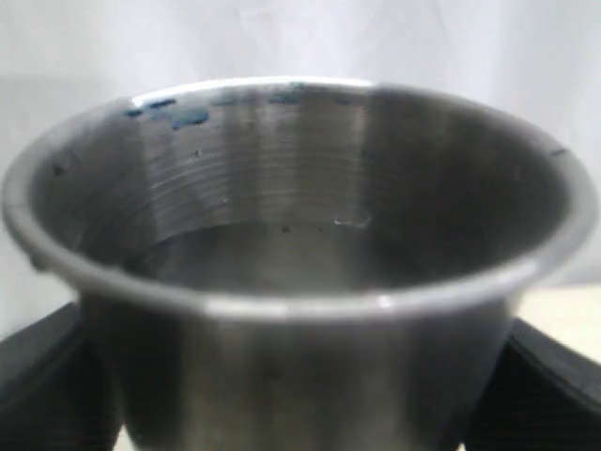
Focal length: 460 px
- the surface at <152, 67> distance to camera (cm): 32.4
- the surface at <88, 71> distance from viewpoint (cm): 31.4
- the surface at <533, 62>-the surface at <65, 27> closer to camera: surface at <65, 27>
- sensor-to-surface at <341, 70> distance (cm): 36.4
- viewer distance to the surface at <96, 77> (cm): 31.7
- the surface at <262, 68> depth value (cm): 34.5
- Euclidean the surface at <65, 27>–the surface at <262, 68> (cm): 13.1
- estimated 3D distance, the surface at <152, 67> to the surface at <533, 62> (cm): 32.1
